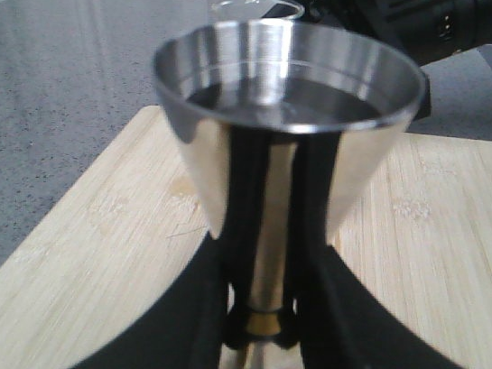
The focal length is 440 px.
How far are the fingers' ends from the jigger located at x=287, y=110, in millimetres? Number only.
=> 42
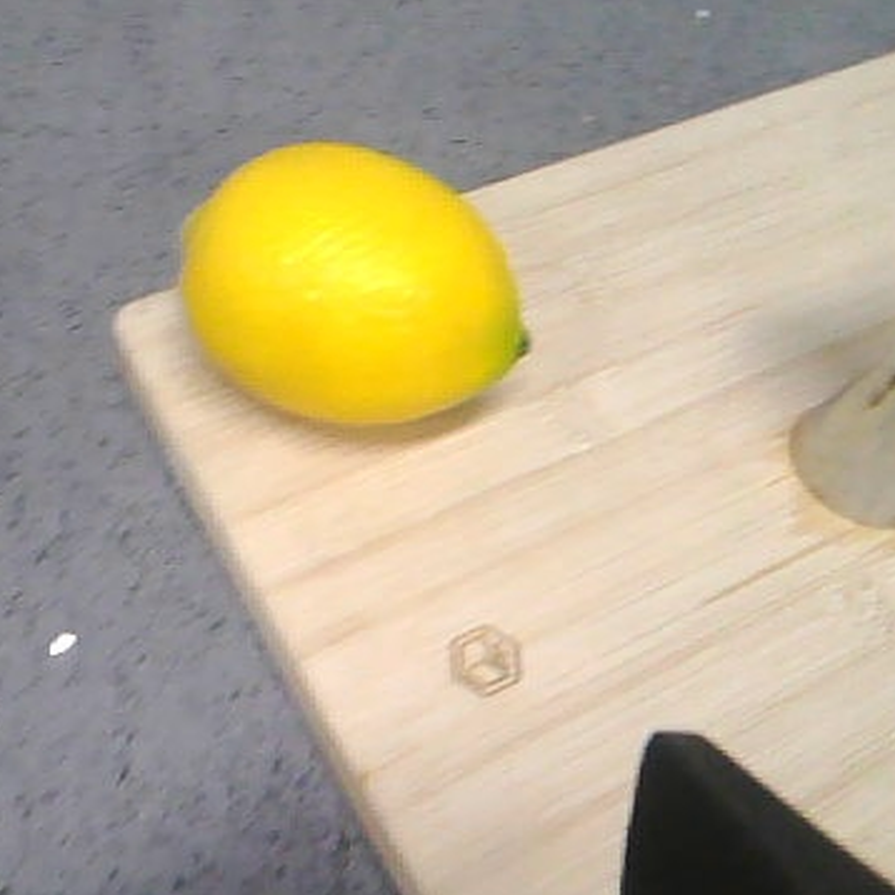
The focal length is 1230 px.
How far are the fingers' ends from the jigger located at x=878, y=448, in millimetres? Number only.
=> 241
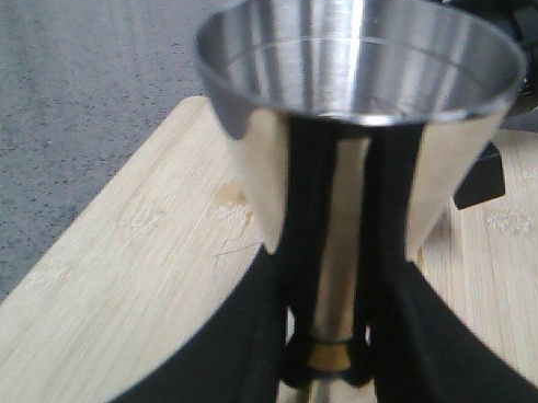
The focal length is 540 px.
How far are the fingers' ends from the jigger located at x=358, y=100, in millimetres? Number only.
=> 41
